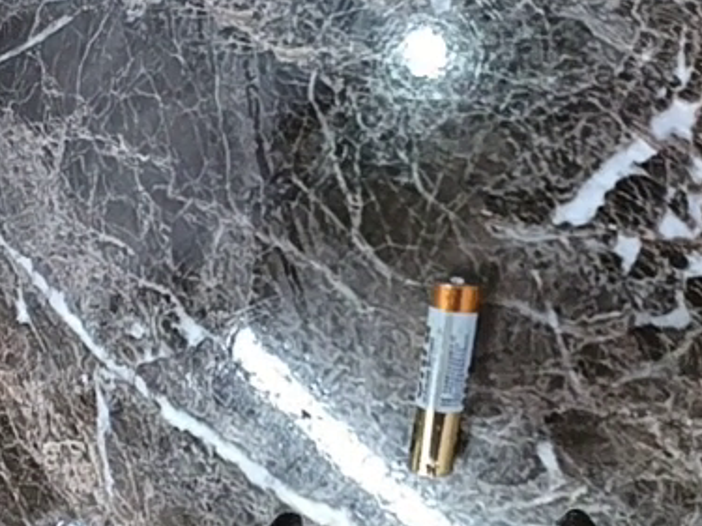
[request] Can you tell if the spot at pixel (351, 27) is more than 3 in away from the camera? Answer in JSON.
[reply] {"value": true}
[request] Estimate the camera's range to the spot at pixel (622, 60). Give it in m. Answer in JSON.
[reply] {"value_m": 0.122}
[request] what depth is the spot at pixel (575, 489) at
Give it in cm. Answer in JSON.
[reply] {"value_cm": 13.0}
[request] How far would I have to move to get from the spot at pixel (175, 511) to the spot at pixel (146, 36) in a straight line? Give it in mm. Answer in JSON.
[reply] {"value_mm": 135}
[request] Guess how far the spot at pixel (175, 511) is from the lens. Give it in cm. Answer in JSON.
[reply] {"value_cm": 17.2}
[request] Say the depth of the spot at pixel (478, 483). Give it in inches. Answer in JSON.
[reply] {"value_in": 5.4}
